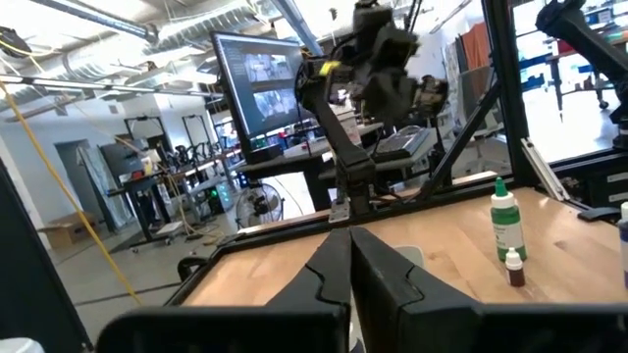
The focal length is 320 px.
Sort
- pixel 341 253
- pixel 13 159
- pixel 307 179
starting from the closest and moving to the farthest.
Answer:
pixel 341 253 → pixel 307 179 → pixel 13 159

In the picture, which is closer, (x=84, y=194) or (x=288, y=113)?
(x=288, y=113)

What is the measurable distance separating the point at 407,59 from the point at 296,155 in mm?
798

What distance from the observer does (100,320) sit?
2626 millimetres

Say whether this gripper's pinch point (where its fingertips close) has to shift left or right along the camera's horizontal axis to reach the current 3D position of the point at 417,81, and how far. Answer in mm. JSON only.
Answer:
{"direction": "right", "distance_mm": 136}

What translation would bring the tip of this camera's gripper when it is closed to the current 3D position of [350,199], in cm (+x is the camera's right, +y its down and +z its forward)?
(7.2, 2.8, 64.9)

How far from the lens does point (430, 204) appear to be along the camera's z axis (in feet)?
2.364

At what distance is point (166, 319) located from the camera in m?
0.036

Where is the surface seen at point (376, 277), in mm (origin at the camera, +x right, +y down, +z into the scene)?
(14, 22, 73)

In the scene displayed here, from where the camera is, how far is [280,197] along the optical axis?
341.0 centimetres

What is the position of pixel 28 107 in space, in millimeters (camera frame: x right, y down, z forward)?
(-4190, -1059, 4584)

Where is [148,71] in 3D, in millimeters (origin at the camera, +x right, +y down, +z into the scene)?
(-2542, -1651, 4780)

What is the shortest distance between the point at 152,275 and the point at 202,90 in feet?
10.030

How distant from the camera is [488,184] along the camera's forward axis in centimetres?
70.8

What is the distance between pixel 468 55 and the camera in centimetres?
365.5

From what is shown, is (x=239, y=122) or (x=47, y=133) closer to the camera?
(x=239, y=122)

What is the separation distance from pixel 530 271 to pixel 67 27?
16.437 feet

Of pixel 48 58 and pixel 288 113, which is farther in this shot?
pixel 48 58

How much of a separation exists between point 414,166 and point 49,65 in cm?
504.6

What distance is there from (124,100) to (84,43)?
1072 mm

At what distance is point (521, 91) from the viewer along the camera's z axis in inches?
25.45

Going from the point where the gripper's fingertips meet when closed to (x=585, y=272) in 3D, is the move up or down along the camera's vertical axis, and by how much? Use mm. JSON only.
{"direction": "down", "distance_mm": 92}

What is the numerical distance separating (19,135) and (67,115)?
66.8 centimetres

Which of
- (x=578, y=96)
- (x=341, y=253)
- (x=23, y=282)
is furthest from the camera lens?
(x=578, y=96)

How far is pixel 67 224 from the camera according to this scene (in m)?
4.776

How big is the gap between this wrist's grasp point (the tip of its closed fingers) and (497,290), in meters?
0.374

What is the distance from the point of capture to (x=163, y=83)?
4.945m
